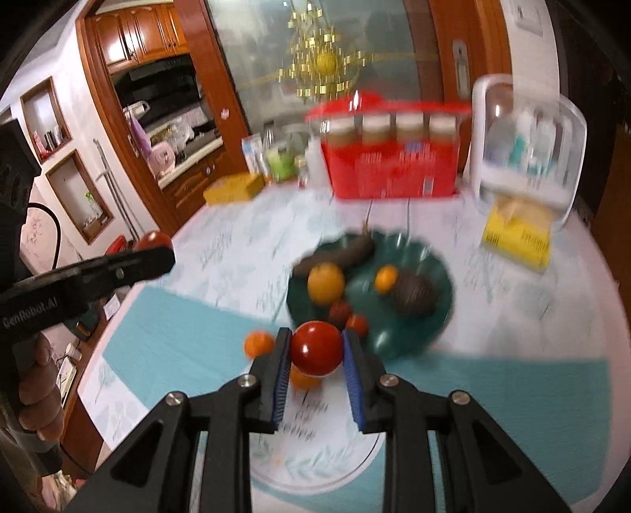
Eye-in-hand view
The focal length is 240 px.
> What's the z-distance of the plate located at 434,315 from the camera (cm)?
28.1 centimetres
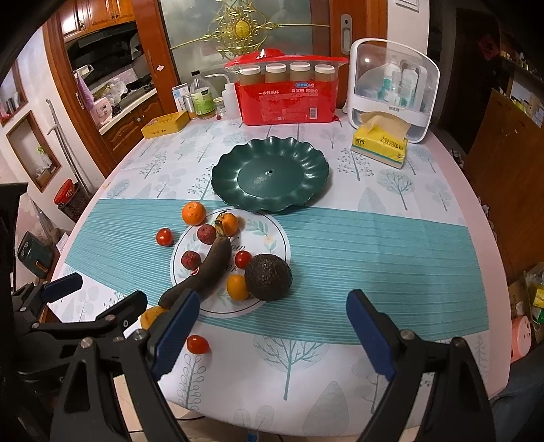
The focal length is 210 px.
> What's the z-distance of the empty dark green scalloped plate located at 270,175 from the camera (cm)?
41.4 centimetres
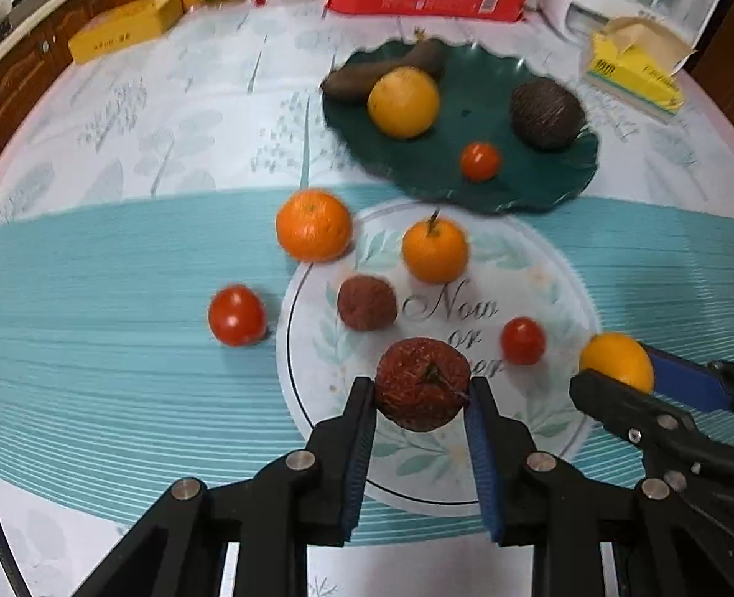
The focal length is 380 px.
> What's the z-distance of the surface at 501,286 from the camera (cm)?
22.9 centimetres
